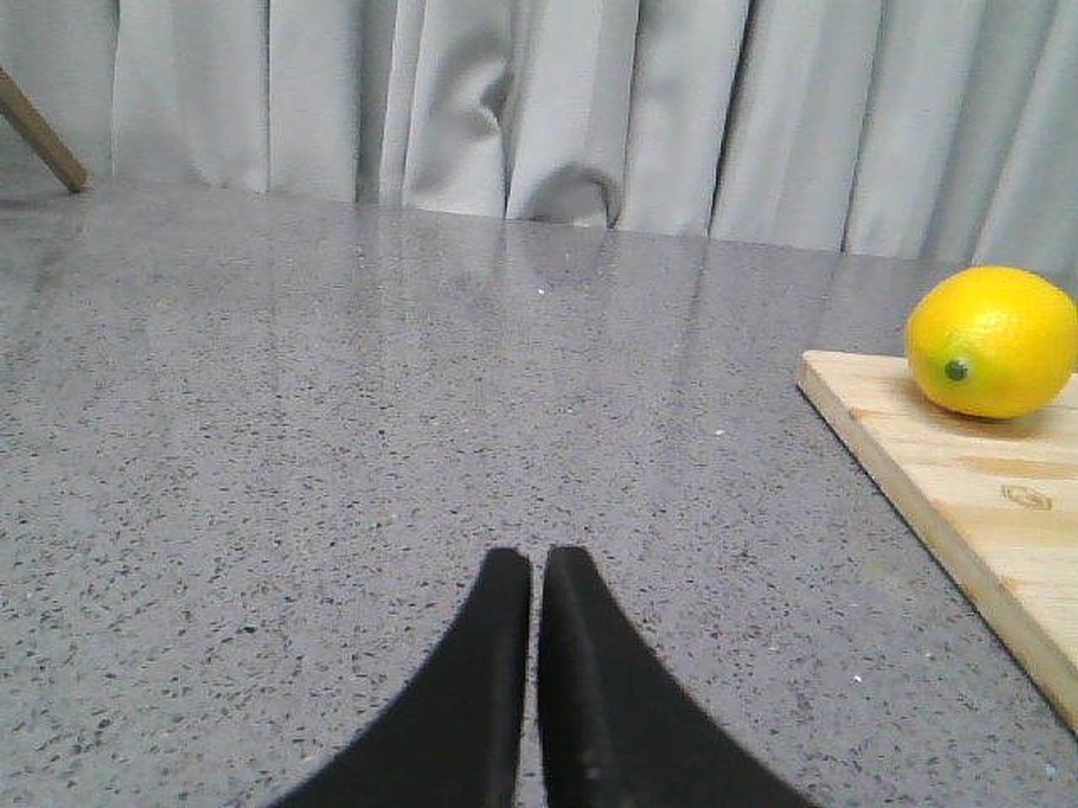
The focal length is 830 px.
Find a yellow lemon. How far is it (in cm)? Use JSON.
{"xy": [991, 340], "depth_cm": 32.9}
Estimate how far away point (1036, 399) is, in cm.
34.0
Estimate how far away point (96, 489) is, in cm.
27.5
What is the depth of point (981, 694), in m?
0.23
